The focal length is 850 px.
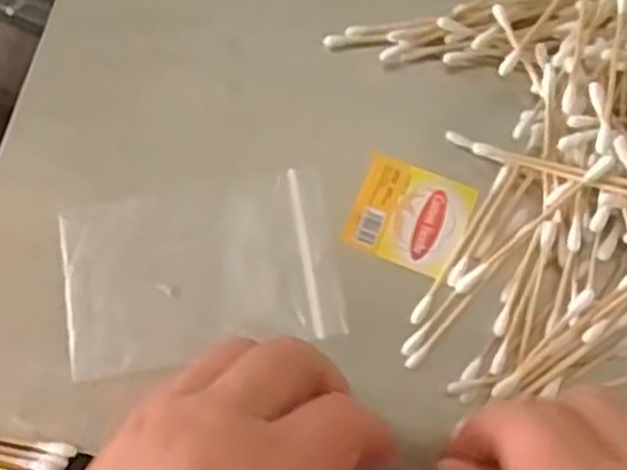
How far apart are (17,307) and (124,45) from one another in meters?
0.113

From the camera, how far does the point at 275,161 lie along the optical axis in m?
0.336

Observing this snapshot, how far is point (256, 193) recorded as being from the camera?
33.3 cm

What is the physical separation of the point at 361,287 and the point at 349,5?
120 millimetres

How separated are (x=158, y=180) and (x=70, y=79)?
0.056m

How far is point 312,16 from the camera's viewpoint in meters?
0.353

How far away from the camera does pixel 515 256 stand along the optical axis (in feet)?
1.045

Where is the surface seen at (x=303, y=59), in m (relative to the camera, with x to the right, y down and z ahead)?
(-0.004, -0.072, 0.348)

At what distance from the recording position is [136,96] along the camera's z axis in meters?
0.342

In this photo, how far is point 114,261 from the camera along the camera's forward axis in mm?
329

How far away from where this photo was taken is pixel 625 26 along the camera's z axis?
318 millimetres

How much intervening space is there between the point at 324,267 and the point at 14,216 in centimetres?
12.3

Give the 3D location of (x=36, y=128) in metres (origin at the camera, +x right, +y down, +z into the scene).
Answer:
(-0.110, -0.042, 0.339)

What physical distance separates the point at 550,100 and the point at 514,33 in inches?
1.35

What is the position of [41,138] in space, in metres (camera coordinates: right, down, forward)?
(-0.108, -0.039, 0.339)

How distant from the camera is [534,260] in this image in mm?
316

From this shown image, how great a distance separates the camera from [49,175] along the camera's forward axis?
335mm

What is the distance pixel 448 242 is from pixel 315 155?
63mm
